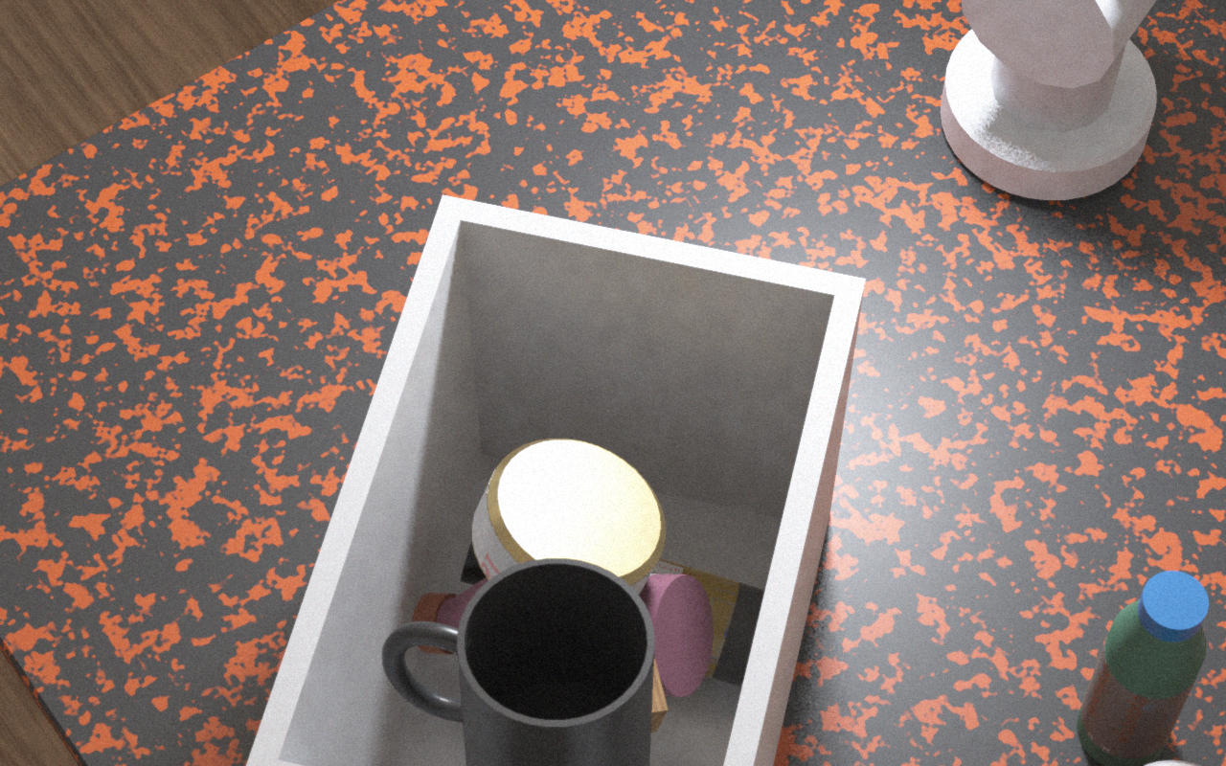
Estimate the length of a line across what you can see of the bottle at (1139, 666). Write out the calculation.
Real size: about 4.4 cm
Endpoints: (1101, 650), (1190, 688)
Size in the image = sqrt((1190 - 1101)^2 + (688 - 650)^2) = 97 px
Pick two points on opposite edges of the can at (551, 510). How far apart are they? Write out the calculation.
Real size: about 8.6 cm
Endpoints: (479, 504), (665, 522)
Size in the image = sqrt((665 - 479)^2 + (522 - 504)^2) = 187 px
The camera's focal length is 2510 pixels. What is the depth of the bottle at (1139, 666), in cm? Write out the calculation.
Distance = focal length * real size / size in the image = 2510 * 4.4 / 97 = 113.9 cm
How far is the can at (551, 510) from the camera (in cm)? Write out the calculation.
Distance = focal length * real size / size in the image = 2510 * 8.6 / 187 = 115.4 cm
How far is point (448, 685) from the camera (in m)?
1.274
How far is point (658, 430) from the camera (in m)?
1.278
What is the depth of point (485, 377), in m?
1.276
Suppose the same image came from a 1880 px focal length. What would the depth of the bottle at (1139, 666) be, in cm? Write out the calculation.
Distance = focal length * real size / size in the image = 1880 * 4.4 / 97 = 85.3 cm
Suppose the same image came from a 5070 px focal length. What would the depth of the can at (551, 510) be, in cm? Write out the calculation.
Distance = focal length * real size / size in the image = 5070 * 8.6 / 187 = 233.2 cm
